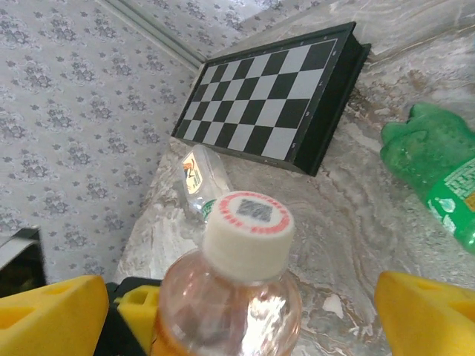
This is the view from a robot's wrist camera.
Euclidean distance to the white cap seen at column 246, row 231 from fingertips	2 centimeters
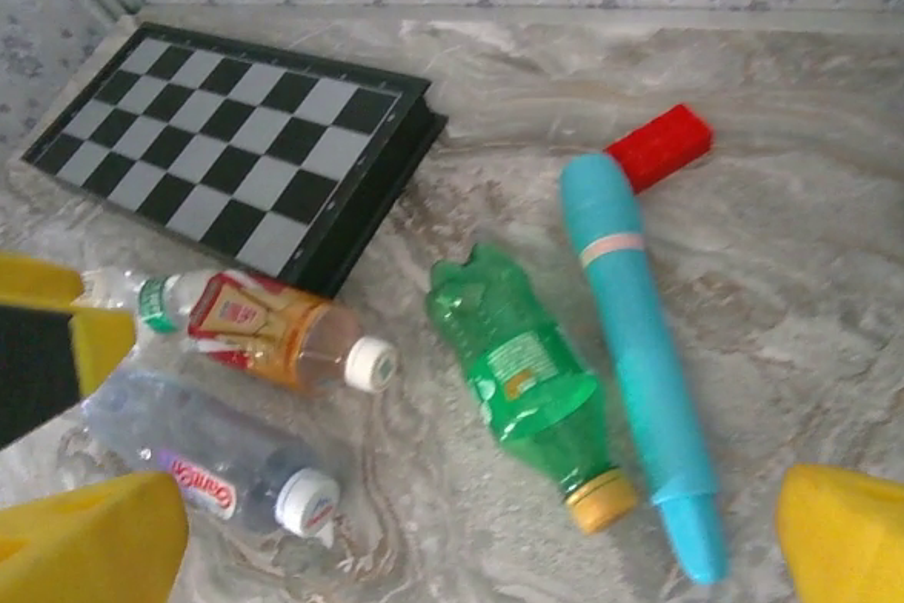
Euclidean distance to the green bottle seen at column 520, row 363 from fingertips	20 centimeters
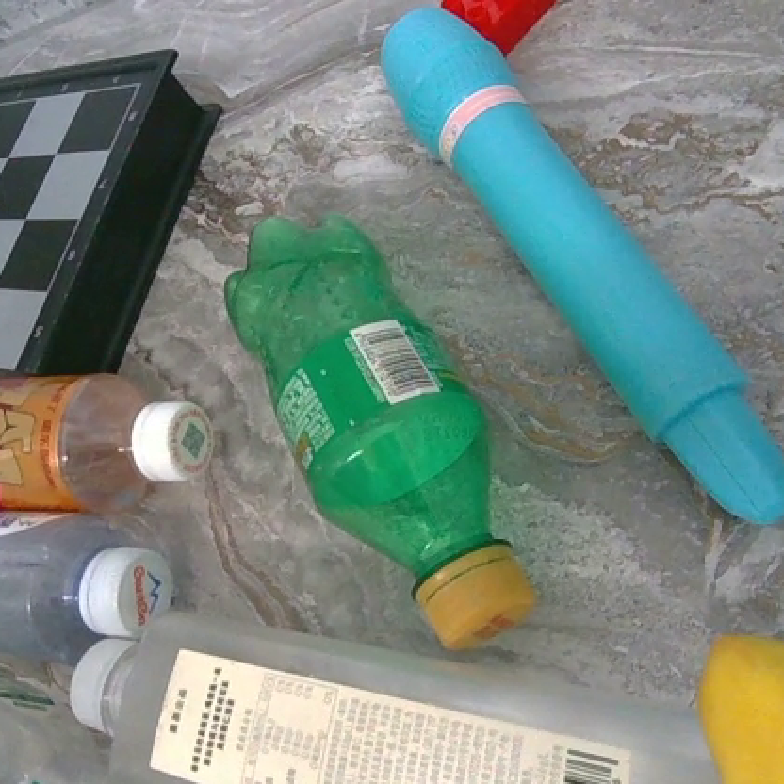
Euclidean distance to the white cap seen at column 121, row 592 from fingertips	18 centimeters
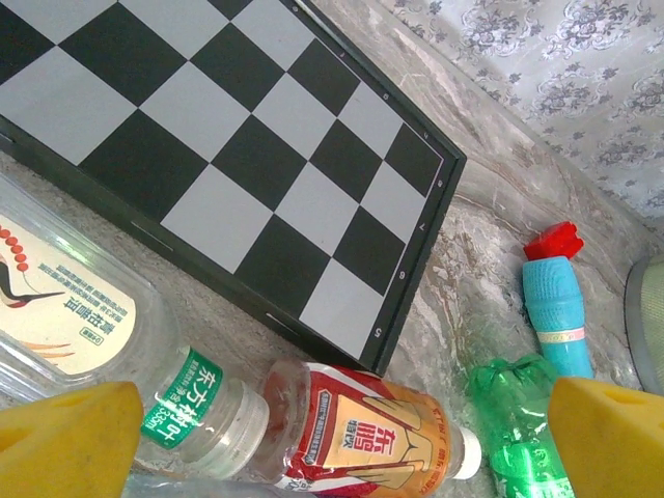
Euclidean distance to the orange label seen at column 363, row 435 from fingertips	11 centimeters
